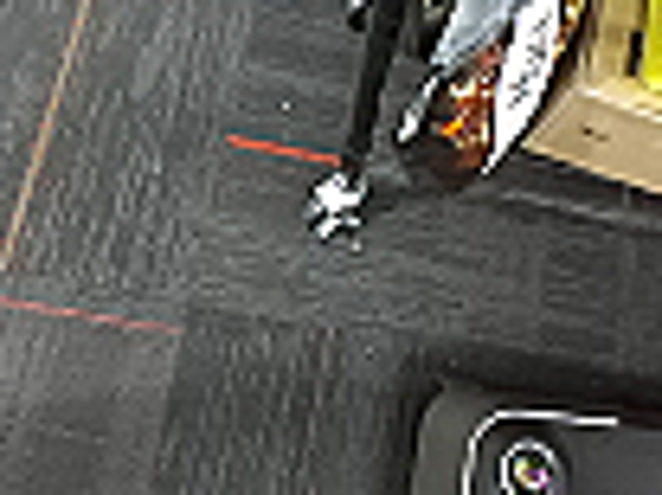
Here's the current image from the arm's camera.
> Give me the depth of the spot at (324, 106).
Options: 85.4 cm | 130.4 cm
85.4 cm
> Need depth of the floor @ (86, 363) from the camera.
Options: 22.3 cm | 137.1 cm | 74.8 cm | 40.8 cm
74.8 cm
> What's the distance from my viewpoint to the spot at (658, 93)?
Options: 15.6 cm | 51.6 cm | 8.6 cm | 28.4 cm
51.6 cm
> Would you say the spot at (28, 343) is behind the spot at (633, 421), depth-wise, from the camera's view?
Options: No | Yes
Yes
> How long would a straight line from the floor @ (86, 363) to the spot at (305, 228) be?
Options: 67.4 cm | 32.8 cm
32.8 cm
